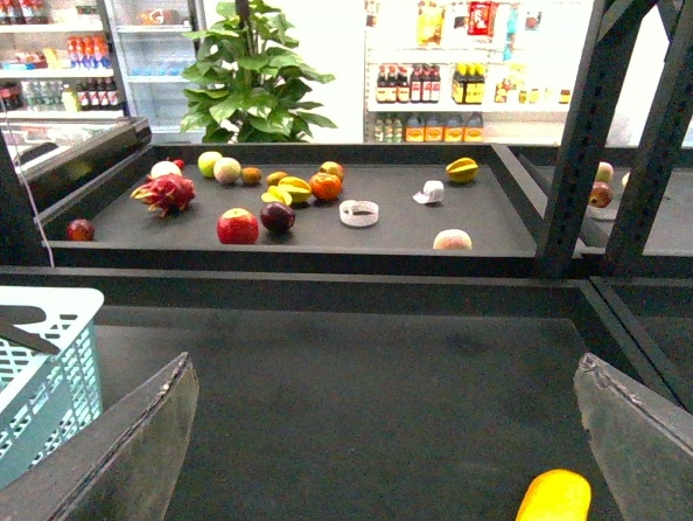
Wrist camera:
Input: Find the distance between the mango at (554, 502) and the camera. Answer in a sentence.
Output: The camera sees the mango at (554, 502) at a depth of 19.0 in.
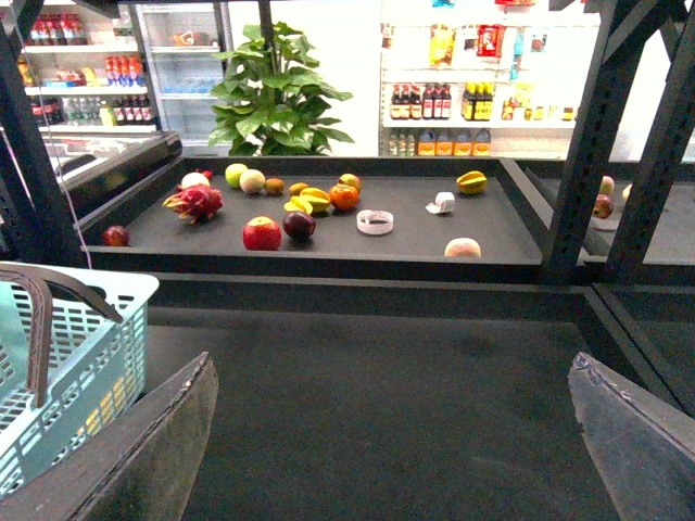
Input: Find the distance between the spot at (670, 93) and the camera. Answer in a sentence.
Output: The camera sees the spot at (670, 93) at a depth of 26.4 in.
